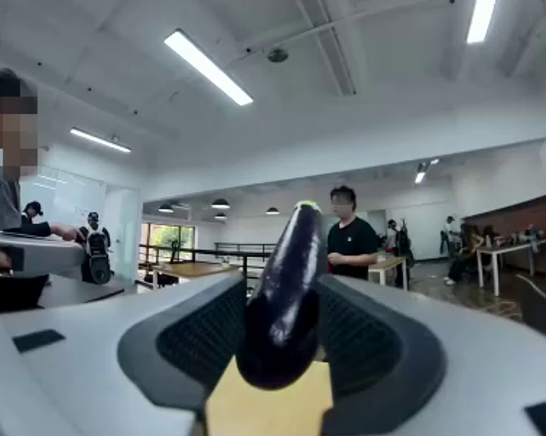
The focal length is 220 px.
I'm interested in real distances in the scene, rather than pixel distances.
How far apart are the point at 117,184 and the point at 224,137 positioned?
3101 mm

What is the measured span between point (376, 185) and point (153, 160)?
630.9 cm

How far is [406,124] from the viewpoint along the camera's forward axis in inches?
105.51

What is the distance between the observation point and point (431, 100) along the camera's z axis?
2.497 meters

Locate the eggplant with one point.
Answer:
(286, 293)

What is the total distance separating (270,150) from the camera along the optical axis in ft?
12.272

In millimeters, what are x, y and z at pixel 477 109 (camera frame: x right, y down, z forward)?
(3015, -1428, 2146)

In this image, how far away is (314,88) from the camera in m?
3.253

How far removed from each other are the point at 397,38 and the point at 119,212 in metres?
7.054

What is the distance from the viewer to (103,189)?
15.368 feet

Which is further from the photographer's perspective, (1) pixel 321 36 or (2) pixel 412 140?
(2) pixel 412 140

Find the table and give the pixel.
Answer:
[262,432]

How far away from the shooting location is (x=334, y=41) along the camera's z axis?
6.605ft

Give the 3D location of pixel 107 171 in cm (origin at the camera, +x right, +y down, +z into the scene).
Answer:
(-409.8, -96.5, 460.9)

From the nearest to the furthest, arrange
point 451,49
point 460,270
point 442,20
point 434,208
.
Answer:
point 442,20 → point 451,49 → point 460,270 → point 434,208

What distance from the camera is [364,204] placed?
596.6 cm

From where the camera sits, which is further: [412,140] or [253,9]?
[412,140]

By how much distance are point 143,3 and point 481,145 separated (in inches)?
190.92

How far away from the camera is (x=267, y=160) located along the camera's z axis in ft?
12.304
